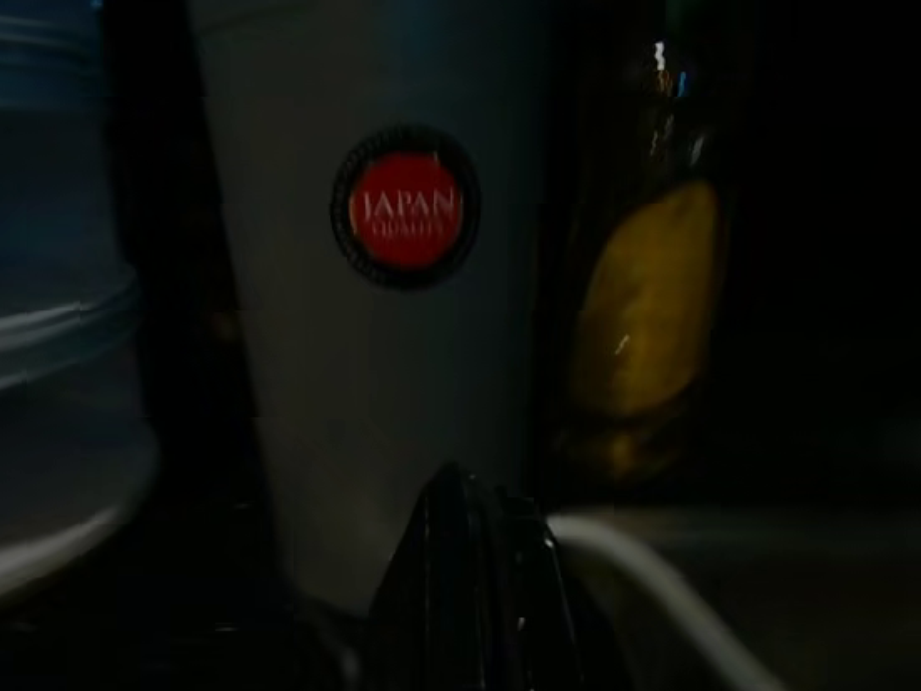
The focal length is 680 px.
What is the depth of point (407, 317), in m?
0.225
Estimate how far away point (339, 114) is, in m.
0.202
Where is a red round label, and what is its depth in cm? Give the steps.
Location: (406, 202)
Endpoints: (406, 152), (406, 269)
Apparent span = 269 - 152 = 117 px
Physical span ≈ 3.5 cm
Distance = focal length * physical span / apparent span = 680 * 3.5 / 117 = 20.3 cm
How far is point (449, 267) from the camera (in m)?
0.220
